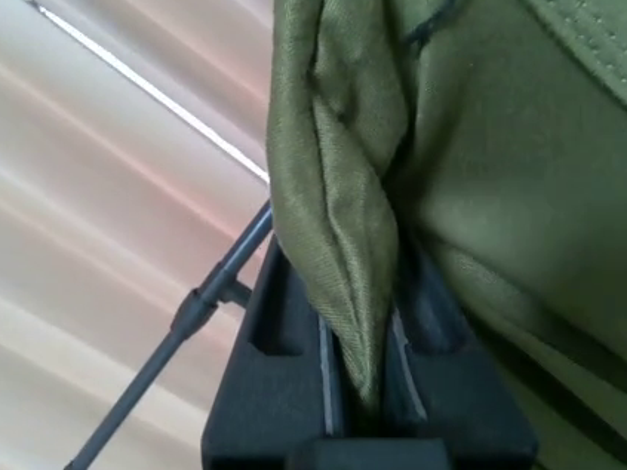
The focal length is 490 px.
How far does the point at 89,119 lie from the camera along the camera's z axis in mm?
722

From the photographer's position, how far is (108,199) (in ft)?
2.476

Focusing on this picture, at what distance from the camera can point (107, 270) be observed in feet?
2.606

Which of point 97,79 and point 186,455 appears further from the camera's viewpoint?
point 186,455

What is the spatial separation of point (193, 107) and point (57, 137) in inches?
8.38

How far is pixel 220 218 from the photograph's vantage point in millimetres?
802

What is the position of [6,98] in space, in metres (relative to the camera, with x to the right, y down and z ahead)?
(-0.456, -0.203, 0.695)

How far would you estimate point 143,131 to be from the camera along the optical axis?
0.737m

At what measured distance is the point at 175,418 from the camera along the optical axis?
0.901m

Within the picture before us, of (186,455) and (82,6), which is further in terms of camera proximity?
(186,455)

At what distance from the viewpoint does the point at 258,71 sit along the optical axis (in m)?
0.737

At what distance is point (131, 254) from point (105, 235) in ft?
0.166

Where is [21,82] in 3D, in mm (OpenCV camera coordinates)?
(-432, -226, 692)

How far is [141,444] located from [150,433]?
0.031 m

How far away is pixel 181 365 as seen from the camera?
86.0 centimetres

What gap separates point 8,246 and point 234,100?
437mm

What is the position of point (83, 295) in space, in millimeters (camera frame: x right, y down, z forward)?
(-388, 103, 800)

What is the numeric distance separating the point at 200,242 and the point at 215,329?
16.6 centimetres

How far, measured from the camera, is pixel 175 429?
0.909 m

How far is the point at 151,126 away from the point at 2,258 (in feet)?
1.090
